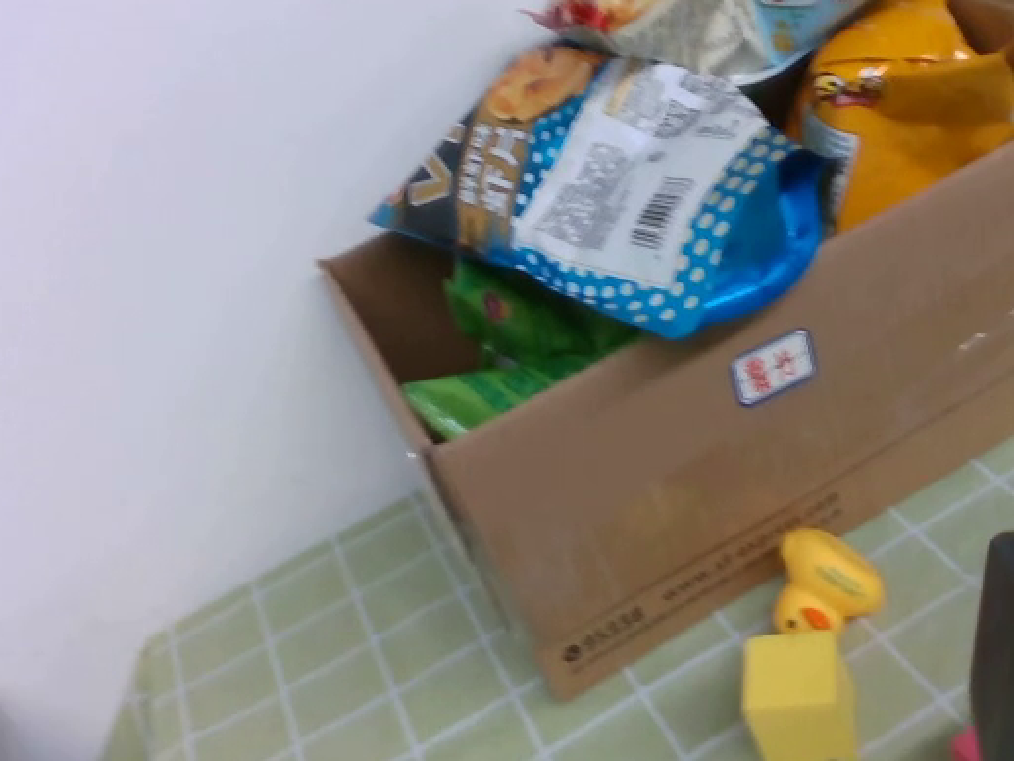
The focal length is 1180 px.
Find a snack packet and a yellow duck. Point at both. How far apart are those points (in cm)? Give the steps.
Snack packet: at (899, 104), depth ≈ 49.3 cm
Yellow duck: at (834, 587), depth ≈ 48.5 cm
Offset in the image plane ≈ 20.1 cm
Depth offset = 49.3 − 48.5 = 0.8 cm
Distance = √(offset in the image plane² + depth offset²) = √(20.1² + 0.8²) = 20.1 cm
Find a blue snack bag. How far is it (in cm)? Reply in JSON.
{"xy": [628, 183], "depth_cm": 48.0}
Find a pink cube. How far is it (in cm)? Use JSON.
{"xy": [960, 744], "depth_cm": 40.8}
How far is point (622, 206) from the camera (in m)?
0.473
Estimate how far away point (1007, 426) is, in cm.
55.9
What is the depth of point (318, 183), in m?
0.591
